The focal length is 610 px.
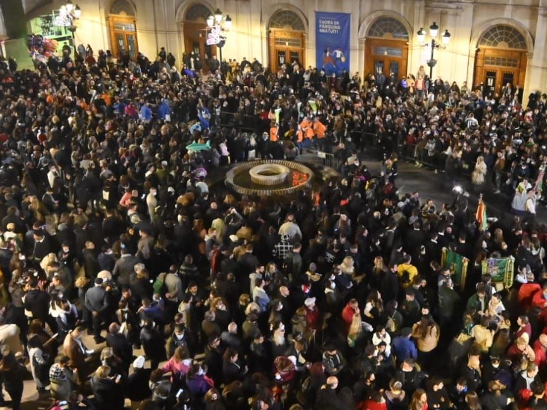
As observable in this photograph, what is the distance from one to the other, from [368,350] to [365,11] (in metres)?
22.2

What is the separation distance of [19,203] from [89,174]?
62.3 inches

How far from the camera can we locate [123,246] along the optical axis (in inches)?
444

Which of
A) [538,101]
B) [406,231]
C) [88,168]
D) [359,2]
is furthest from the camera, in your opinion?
[359,2]

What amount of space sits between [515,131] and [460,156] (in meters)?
2.57

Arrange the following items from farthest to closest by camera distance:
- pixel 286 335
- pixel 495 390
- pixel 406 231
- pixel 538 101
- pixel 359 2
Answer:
pixel 359 2 > pixel 538 101 > pixel 406 231 > pixel 286 335 > pixel 495 390

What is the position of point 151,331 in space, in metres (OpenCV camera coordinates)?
(-1.74, 1.82, 9.23)

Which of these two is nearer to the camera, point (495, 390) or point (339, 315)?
point (495, 390)

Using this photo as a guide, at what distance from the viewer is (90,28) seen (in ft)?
120

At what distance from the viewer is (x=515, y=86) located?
81.5ft

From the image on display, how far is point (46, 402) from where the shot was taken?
994cm

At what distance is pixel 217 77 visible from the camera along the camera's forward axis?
26.9m

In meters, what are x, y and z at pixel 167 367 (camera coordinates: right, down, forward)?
(-1.33, 2.08, 8.18)

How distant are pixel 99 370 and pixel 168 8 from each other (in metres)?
28.0

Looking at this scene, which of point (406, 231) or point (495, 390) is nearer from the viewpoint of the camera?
point (495, 390)

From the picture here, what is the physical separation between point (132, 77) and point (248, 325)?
19157 mm

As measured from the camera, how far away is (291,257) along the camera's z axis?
435 inches

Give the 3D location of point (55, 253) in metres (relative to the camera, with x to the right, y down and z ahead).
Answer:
(-4.01, 0.89, 12.03)

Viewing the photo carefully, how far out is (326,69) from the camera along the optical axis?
29446 mm

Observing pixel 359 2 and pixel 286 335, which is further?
pixel 359 2

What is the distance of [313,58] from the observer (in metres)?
29.8

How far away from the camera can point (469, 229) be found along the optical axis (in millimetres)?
11847

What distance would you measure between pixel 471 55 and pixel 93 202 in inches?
699
